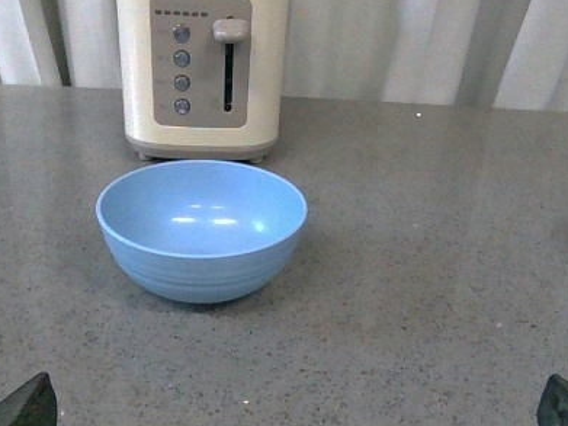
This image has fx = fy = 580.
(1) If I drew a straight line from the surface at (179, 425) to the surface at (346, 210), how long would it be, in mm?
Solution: Best guess: 279 millimetres.
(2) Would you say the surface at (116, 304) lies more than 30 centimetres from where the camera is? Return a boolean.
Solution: true
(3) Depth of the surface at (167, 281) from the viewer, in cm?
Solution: Close to 33.6 centimetres.
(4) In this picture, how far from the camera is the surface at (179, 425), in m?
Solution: It's roughly 0.281 metres from the lens.
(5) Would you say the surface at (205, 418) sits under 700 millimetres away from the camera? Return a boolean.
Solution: true
